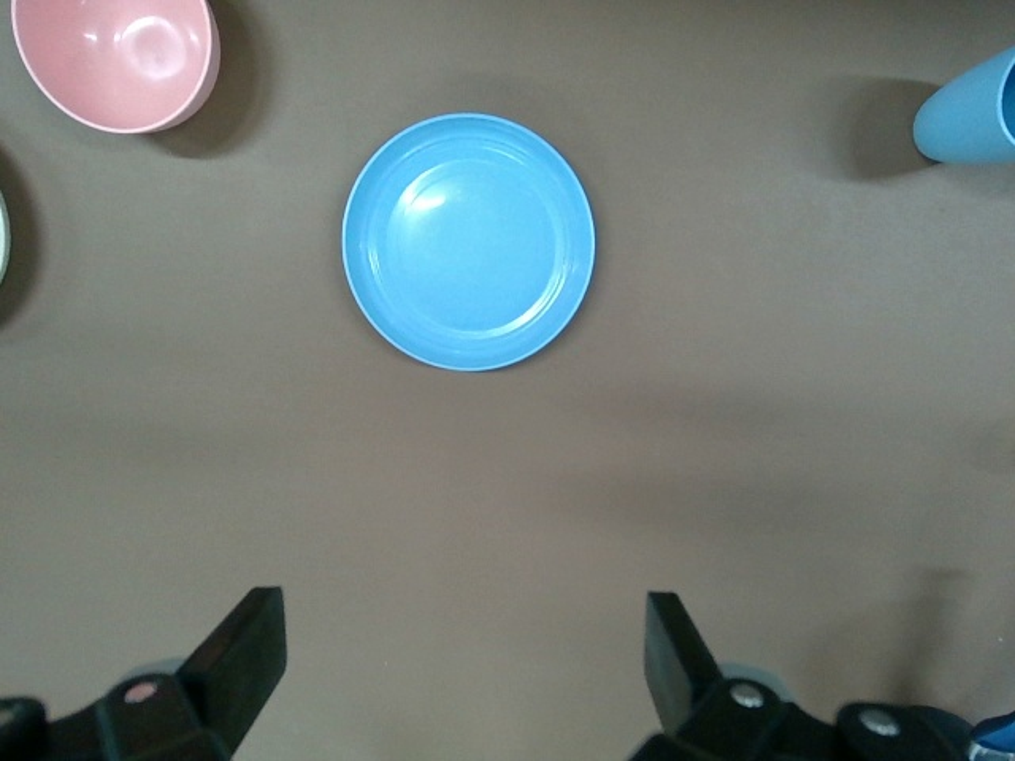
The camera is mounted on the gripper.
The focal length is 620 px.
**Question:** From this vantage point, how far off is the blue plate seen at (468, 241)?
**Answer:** 49.8 centimeters

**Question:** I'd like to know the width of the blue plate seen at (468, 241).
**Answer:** 20.1 centimeters

